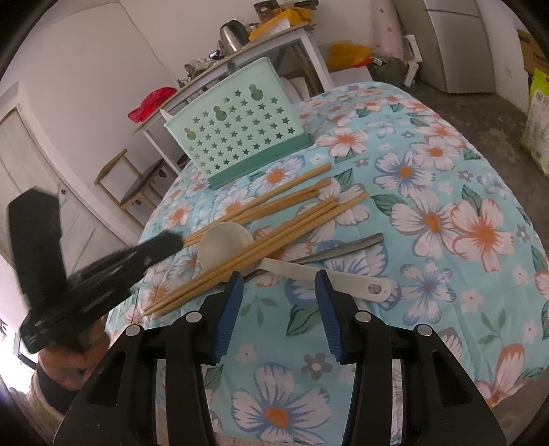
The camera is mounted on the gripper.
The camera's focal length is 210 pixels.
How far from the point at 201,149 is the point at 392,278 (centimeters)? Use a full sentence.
The distance from the point at 392,278 to the point at 201,149 is 29.5 cm.

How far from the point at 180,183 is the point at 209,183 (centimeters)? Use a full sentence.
The distance from the point at 209,183 to the point at 180,183 is 11.4 cm.

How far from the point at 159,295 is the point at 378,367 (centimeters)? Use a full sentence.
The distance from the point at 378,367 to the point at 159,295 is 22.8 cm.

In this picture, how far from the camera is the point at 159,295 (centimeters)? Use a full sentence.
The z-distance from the camera to the point at 159,295 is 20.0 cm.

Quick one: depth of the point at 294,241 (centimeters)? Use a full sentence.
Relative to the camera, the point at 294,241 sits at a depth of 17.5 cm.

